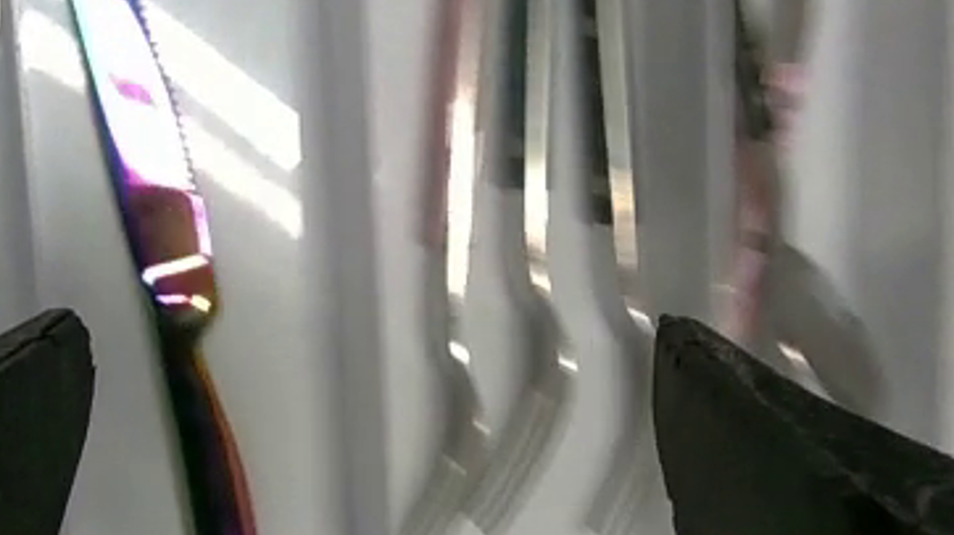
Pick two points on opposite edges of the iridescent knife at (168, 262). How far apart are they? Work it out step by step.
Actual span ≈ 1.9 cm
Opposite edges: (138, 269), (210, 253)
Apparent span = √((210 − 138)² + (269 − 253)²) = 74 px
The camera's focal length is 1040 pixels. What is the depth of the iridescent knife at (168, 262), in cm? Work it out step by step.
Distance = focal length × actual span / apparent span = 1040 × 1.9 / 74 = 26.7 cm
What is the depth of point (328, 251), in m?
0.285
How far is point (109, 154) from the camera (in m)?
0.257
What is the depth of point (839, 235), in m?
0.362
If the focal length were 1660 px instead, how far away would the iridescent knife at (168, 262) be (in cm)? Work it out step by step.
Distance = focal length × actual span / apparent span = 1660 × 1.9 / 74 = 42.6 cm
